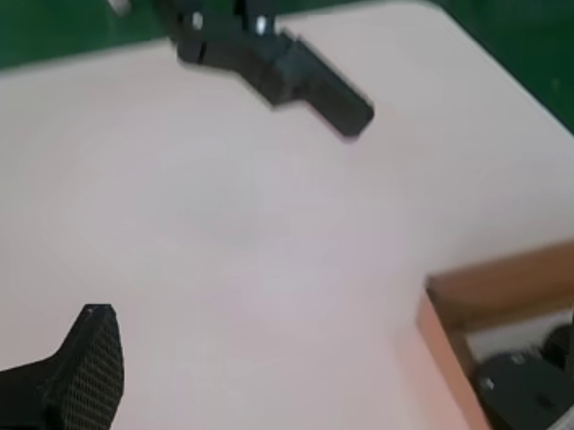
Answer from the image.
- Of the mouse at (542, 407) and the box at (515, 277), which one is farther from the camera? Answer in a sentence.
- The box is the more distant one.
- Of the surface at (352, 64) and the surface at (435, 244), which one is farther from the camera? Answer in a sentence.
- The surface at (352, 64) is the more distant one.
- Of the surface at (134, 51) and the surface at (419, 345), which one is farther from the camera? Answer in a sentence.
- The surface at (134, 51) is the more distant one.
